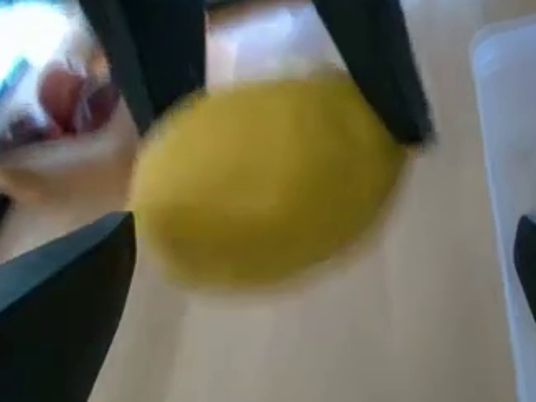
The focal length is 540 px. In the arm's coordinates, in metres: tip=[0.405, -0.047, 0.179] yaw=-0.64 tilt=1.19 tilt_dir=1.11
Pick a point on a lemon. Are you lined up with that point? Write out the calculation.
Lemon: at (269, 177)
Spot straight below the gripper: (331, 237)
Error right in the image ≈ -0.007 m
Error up in the image ≈ 0.008 m
Image right, in the arm's axes = (cos(yaw), sin(yaw)) = (cos(-0.64), sin(-0.64)) = (0.802, -0.597)
Image up, in the arm's axes = (-sin(yaw), cos(yaw)) = (0.597, 0.802)
Move = error right × image right + error up × image up = -0.007 × (0.802, -0.597) + 0.008 × (0.597, 0.802) = (-0.001, 0.011) m
Target = tip + move = (0.405, -0.047) + (-0.001, 0.011) = (0.404, -0.036) m
Distance to move = √((-0.001)² + 0.011²) = 0.011 m
Lined up (within 0.02 m)? 0.011 < 0.02, so yes
